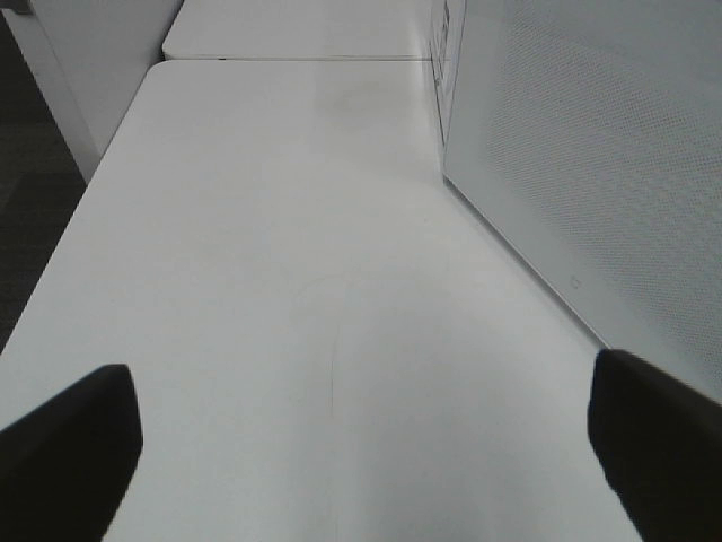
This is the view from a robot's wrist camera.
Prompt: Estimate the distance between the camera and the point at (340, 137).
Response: 60.8 cm

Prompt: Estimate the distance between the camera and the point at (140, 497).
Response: 35.2 cm

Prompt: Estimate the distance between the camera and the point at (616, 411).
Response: 10.9 cm

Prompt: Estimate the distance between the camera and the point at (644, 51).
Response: 29.8 cm

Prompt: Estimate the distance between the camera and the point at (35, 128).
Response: 182.2 cm

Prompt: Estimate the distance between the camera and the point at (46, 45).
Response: 49.3 cm

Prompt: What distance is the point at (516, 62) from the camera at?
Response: 39.6 cm

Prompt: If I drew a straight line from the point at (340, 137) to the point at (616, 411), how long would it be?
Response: 52.6 cm

